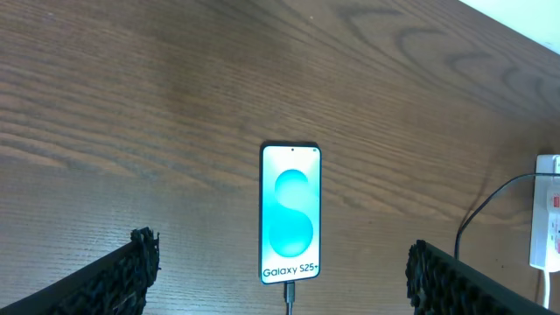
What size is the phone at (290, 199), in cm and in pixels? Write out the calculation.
True size ≈ 16.1 cm
Endpoints: (290, 142), (290, 280)
Apparent size = 280 − 142 = 138 px
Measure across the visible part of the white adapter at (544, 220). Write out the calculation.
True size ≈ 20.4 cm
Endpoints: (544, 155), (544, 270)
Apparent size = 270 − 155 = 115 px
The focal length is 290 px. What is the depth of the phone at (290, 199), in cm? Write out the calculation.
Depth = focal length × true size ÷ apparent size = 290 × 16.1 ÷ 138 = 33.8 cm
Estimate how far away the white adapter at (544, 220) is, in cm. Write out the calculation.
Depth = focal length × true size ÷ apparent size = 290 × 20.4 ÷ 115 = 51.4 cm
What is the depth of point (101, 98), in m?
0.270
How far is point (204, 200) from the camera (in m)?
0.304
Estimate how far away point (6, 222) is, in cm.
24.3
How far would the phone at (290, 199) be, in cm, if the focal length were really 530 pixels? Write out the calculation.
Depth = focal length × true size ÷ apparent size = 530 × 16.1 ÷ 138 = 61.8 cm
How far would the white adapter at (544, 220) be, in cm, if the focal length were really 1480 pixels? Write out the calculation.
Depth = focal length × true size ÷ apparent size = 1480 × 20.4 ÷ 115 = 262.5 cm
